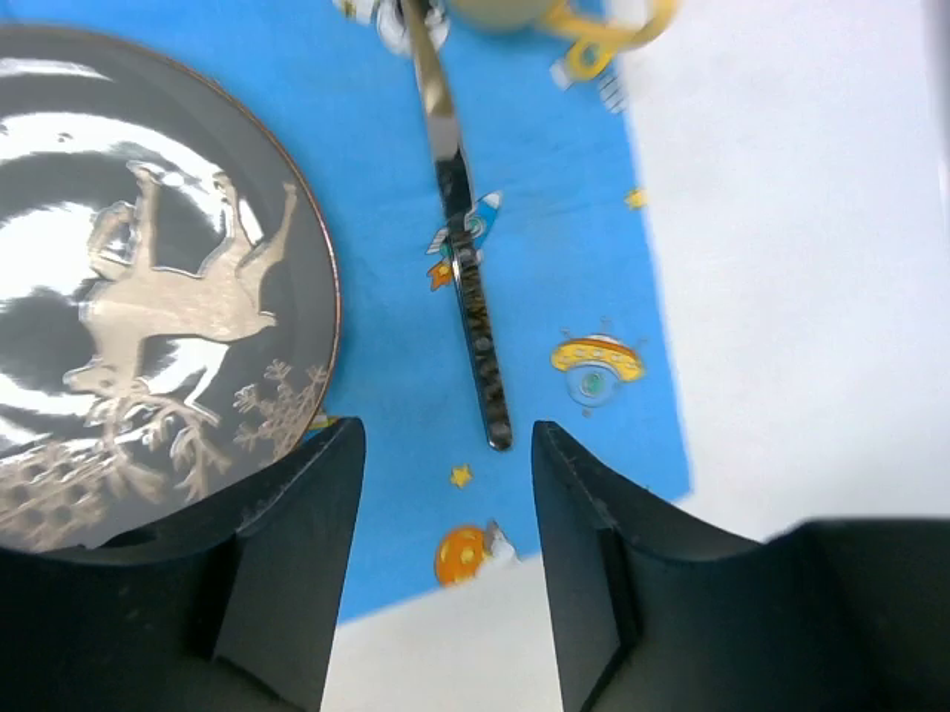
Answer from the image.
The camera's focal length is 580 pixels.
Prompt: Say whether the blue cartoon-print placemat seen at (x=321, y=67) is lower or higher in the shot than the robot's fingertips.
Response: higher

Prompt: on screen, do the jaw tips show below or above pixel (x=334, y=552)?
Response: above

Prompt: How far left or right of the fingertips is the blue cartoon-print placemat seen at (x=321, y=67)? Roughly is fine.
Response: left by 7 cm

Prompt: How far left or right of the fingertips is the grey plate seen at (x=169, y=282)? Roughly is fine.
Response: left by 13 cm

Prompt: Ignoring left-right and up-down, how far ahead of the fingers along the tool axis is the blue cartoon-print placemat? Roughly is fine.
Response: 20 cm

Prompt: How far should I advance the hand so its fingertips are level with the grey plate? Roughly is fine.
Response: 11 cm

